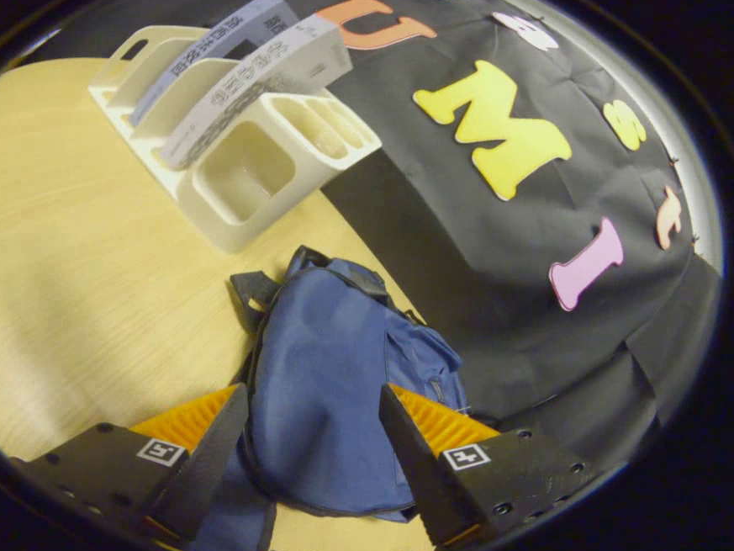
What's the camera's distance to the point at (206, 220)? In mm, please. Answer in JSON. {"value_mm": 205}
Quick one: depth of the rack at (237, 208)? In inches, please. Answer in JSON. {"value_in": 8.1}
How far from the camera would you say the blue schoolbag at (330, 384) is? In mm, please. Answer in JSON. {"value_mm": 191}
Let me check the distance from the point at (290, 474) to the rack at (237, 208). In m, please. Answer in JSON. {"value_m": 0.235}
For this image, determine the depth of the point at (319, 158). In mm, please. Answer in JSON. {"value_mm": 171}
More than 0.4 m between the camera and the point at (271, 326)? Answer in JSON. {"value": false}
